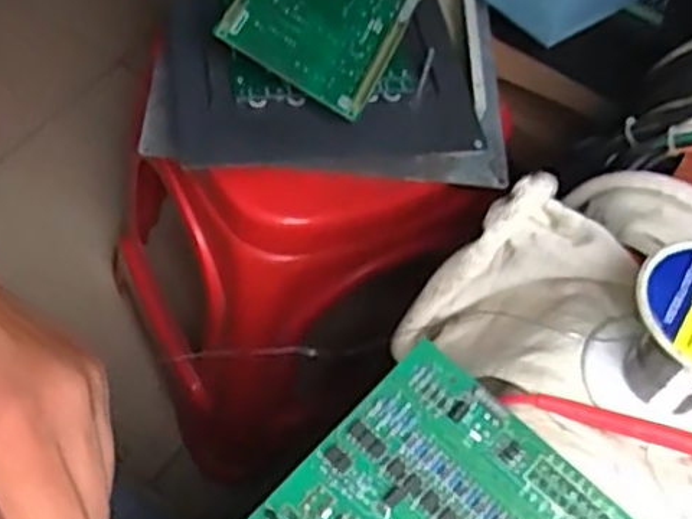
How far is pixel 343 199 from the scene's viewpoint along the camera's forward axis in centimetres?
65.7

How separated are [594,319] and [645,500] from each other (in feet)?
0.29

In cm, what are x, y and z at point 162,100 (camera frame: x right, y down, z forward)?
(-15.3, -13.3, 66.1)

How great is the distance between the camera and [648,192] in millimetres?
449

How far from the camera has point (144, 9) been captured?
1358mm

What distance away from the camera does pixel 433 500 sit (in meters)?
0.32

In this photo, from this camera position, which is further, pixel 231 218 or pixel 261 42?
pixel 231 218

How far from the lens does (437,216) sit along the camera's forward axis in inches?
28.00

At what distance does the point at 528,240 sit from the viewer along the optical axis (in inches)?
16.64

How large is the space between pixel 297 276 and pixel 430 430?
1.331 ft

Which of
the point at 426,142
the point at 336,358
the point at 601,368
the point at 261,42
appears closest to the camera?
the point at 601,368

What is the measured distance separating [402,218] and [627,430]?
355 millimetres

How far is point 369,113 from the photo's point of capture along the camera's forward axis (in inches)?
24.77

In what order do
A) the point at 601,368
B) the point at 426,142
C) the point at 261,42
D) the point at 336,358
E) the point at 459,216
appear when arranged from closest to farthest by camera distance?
the point at 601,368 → the point at 261,42 → the point at 426,142 → the point at 459,216 → the point at 336,358

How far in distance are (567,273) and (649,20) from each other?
47.1 cm

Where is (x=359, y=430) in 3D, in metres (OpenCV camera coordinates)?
(0.004, 0.066, 0.326)

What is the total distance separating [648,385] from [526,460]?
8.8cm

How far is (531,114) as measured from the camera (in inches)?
33.80

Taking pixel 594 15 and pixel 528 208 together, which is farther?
pixel 594 15

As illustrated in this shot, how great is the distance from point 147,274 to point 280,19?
1.567 ft

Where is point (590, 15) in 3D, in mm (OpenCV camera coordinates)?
(218, -221, 759)

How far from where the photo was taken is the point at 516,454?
1.050 ft

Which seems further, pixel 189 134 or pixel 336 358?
pixel 336 358
